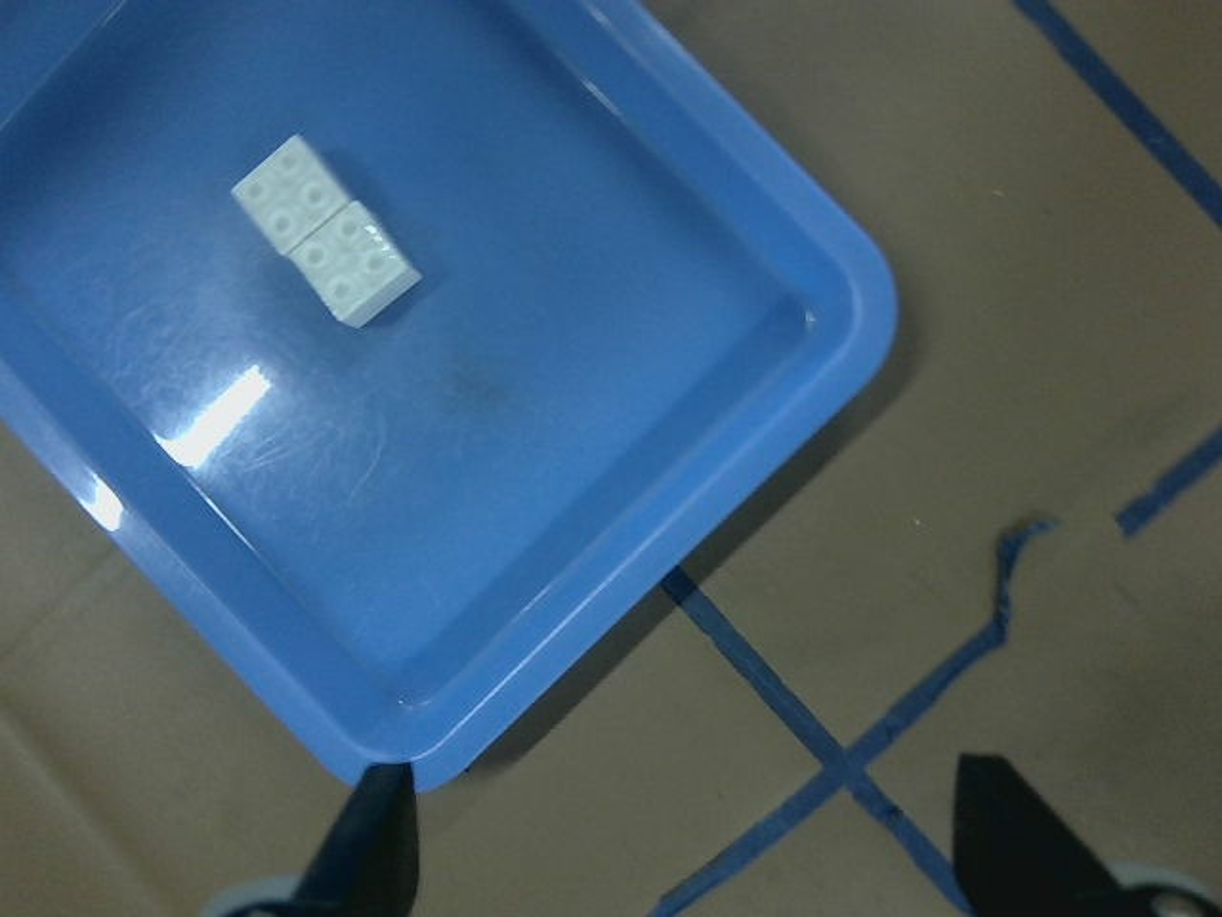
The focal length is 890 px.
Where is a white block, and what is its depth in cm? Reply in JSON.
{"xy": [350, 258], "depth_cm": 32.6}
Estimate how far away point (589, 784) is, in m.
0.34
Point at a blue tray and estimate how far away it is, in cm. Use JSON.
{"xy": [401, 514], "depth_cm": 34.4}
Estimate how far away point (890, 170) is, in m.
0.33
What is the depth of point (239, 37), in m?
0.35
